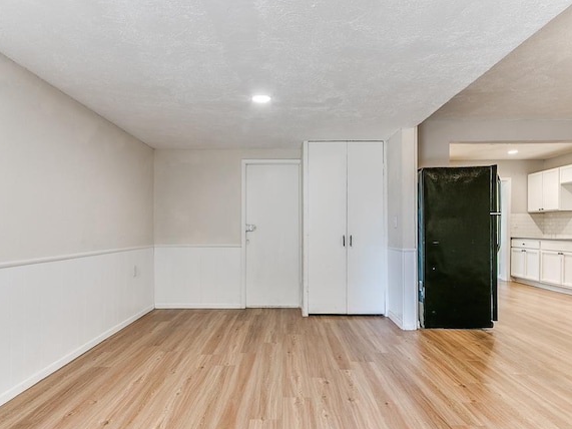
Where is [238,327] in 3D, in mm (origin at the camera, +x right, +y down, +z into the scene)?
(-519, 1237, 3775)

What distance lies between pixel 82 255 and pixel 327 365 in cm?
225

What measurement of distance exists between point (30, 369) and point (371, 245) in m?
3.50

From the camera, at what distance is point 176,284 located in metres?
4.73

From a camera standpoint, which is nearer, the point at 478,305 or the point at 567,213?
the point at 478,305

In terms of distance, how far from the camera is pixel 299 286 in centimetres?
476

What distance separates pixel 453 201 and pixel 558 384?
1.85 m

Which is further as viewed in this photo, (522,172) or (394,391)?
(522,172)

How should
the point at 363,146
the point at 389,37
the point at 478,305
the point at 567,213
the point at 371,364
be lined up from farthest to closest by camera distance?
the point at 567,213 > the point at 363,146 > the point at 478,305 > the point at 371,364 > the point at 389,37

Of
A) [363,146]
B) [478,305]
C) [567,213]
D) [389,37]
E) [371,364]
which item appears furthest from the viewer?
[567,213]

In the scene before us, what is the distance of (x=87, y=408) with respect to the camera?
2.02m

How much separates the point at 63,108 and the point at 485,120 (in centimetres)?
441

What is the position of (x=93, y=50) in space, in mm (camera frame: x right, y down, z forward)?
(-1137, -966, 2055)

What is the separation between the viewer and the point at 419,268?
12.4 feet

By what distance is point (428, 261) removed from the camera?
3.70 metres

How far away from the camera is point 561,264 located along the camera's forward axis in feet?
18.2

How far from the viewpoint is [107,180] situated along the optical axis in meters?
3.44

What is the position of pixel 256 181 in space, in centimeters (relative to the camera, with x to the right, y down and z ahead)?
(-41, -45, 484)

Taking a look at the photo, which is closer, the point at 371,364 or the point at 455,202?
the point at 371,364

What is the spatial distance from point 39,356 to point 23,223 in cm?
95

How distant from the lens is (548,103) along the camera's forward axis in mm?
3685

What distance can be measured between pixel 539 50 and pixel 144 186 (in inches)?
163

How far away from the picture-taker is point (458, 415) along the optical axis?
1.99m
